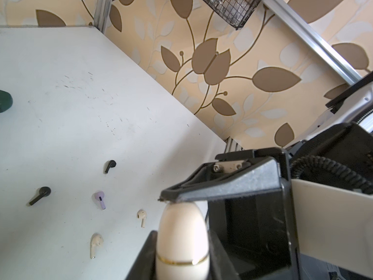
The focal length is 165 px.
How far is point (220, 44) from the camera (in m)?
0.598
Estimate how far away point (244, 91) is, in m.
0.644
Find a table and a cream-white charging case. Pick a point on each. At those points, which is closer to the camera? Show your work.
Table: at (49, 76), depth ≈ 42.3 cm
Cream-white charging case: at (183, 252), depth ≈ 6.3 cm
Comparison: 6.3 < 42.3
Closer: cream-white charging case
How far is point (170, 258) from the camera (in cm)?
6.3
